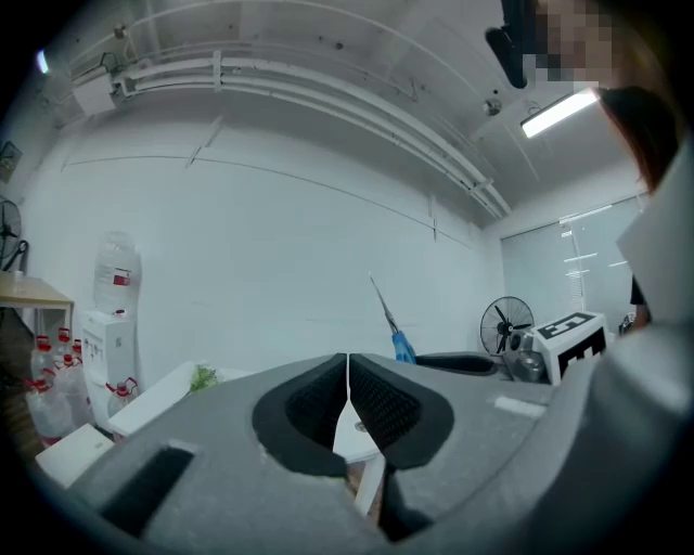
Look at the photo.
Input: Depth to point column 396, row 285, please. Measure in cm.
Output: 143.5 cm
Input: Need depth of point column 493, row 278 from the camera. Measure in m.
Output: 2.081 m
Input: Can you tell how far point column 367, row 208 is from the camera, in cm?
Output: 144.3 cm
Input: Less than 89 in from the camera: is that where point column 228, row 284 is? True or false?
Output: true
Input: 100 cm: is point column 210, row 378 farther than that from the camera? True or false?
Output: false
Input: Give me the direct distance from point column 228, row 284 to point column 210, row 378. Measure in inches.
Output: 24.4 in
